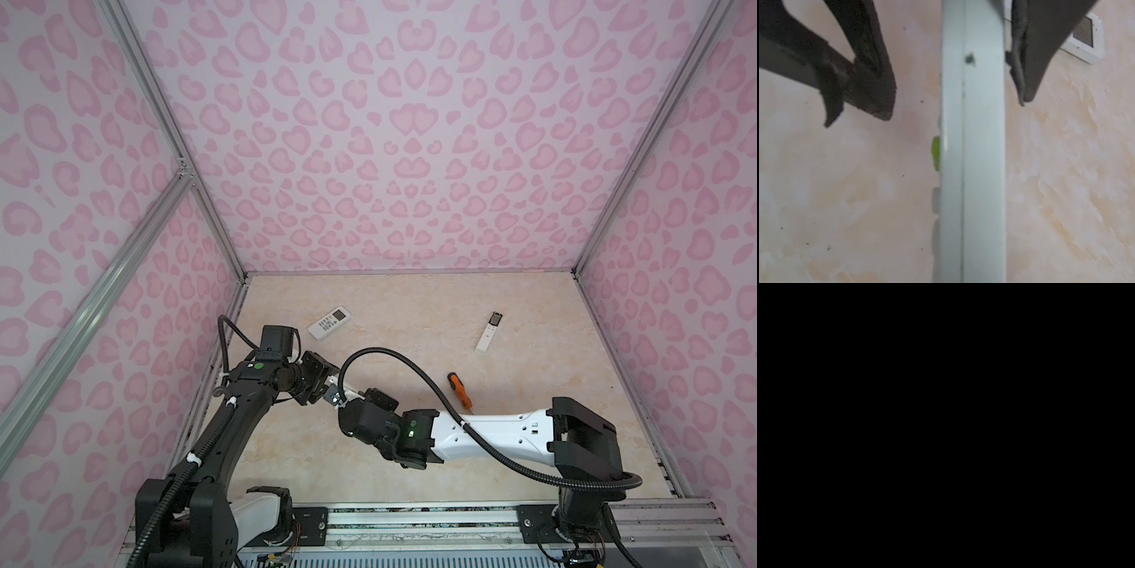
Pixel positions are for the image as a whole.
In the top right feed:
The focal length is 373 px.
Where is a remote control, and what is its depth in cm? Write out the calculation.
Location: (971, 198)
Edge pixels: (938, 206), (1005, 206)
Span in pixels = 1005 - 938 = 67 px
Actual span ≈ 1.5 cm
Distance from the camera = focal length · actual span / span in pixels = 373 · 1.5 / 67 = 8.4 cm
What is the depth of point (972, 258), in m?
0.08
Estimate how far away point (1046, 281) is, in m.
0.28
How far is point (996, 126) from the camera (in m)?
0.08
